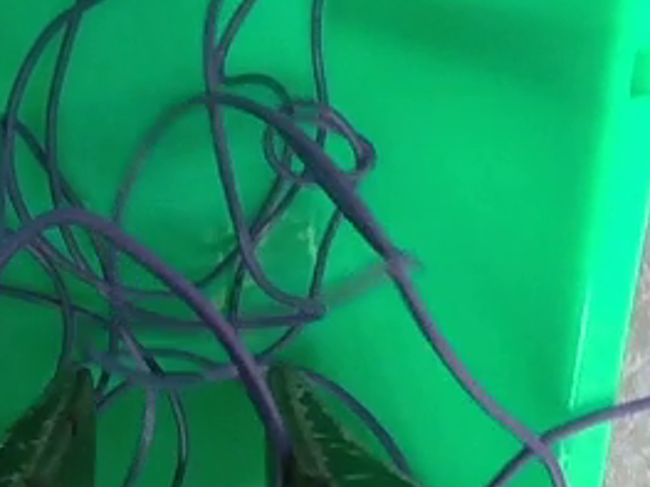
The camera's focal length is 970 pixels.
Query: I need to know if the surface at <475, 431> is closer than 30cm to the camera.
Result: Yes.
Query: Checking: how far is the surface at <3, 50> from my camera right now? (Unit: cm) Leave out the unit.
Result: 16.2
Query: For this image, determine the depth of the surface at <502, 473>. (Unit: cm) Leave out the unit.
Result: 15.9
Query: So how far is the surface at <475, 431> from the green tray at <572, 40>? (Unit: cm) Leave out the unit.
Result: 6.7
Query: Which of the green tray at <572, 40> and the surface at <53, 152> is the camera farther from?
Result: surface at <53, 152>
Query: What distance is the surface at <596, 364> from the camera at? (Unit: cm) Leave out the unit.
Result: 14.5
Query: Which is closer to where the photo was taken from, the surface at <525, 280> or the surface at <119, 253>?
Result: surface at <525, 280>
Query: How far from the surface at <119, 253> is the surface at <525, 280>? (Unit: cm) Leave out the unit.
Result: 7.5
